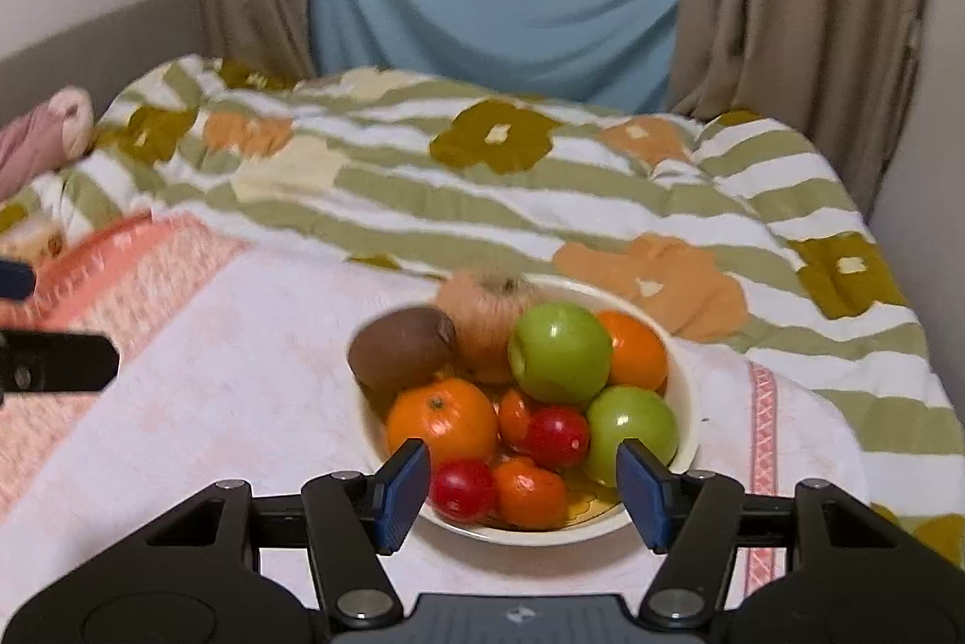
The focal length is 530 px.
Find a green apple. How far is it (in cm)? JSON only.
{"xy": [560, 351], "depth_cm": 25.0}
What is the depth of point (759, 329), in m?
0.646
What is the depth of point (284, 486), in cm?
27.0
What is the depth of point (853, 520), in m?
0.073
